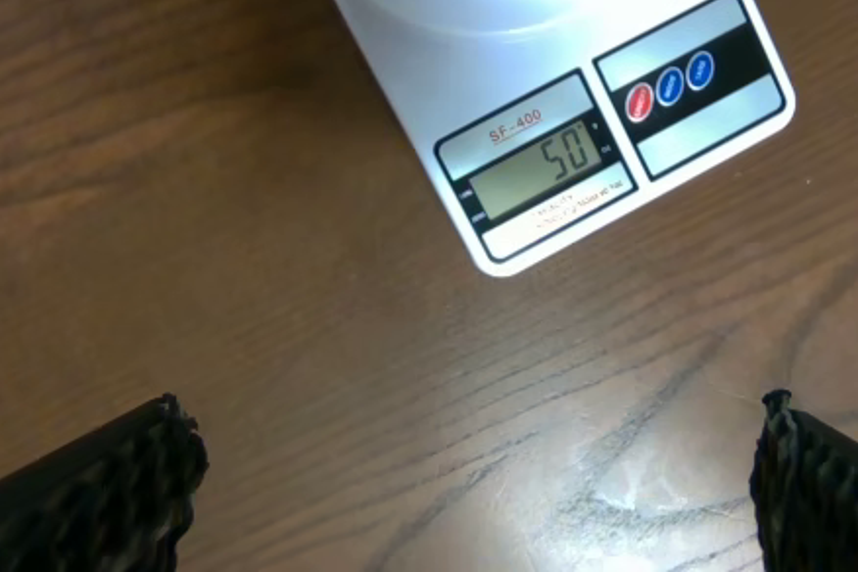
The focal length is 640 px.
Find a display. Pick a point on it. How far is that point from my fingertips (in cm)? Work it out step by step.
Where the fingertips would meet: at (476, 446), depth ≈ 9.5 cm
Display: at (563, 153), depth ≈ 25.7 cm
Forward = object depth - fingertip depth = 25.7 - 9.5 = 16.2 cm
Right of the fingertips ≈ 3.3 cm
Down from the fingertips ≈ -6.1 cm
Distance = sqrt(forward^2 + right^2 + down^2) = sqrt(16.2^2 + 3.3^2 + (-6.1)^2) = 17.6 cm
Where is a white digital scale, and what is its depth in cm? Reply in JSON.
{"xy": [571, 53], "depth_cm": 25.4}
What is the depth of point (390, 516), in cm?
26.7
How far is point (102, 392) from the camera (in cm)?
26.3
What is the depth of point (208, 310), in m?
0.267
